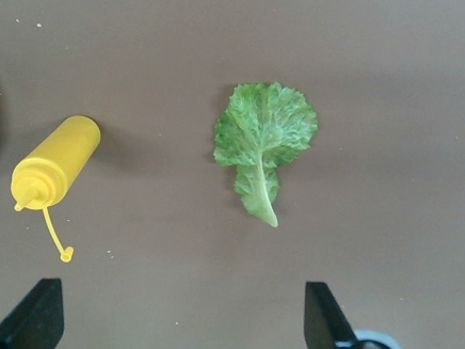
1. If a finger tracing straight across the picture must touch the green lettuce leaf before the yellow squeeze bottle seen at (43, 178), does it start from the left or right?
right
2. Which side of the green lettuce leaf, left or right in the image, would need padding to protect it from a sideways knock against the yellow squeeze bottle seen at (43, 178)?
left
